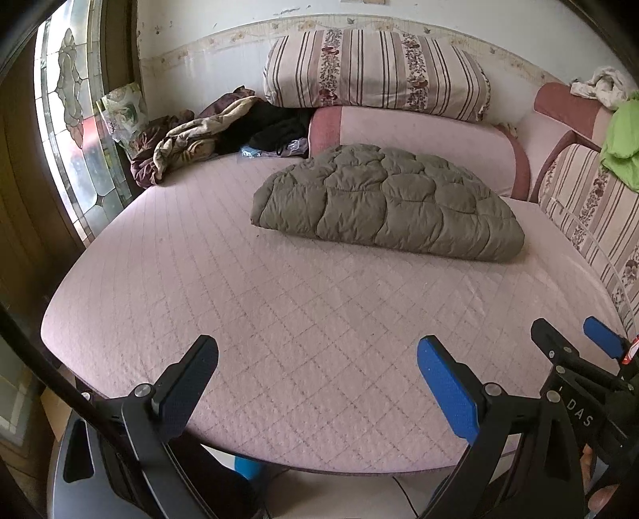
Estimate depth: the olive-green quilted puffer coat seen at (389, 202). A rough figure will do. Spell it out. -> thirty-nine centimetres
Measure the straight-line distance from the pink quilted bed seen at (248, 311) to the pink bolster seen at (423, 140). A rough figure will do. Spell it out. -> seventy-one centimetres
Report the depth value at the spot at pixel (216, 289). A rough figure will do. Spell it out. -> thirty-five centimetres
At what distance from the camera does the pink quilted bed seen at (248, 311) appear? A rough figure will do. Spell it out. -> thirty-three centimetres
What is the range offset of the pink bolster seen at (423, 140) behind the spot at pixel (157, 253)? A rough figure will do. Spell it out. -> twenty-three centimetres
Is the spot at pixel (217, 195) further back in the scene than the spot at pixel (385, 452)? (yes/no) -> yes
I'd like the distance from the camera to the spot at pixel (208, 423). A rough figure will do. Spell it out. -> twenty-one centimetres
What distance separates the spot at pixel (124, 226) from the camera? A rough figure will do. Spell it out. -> fifty-one centimetres
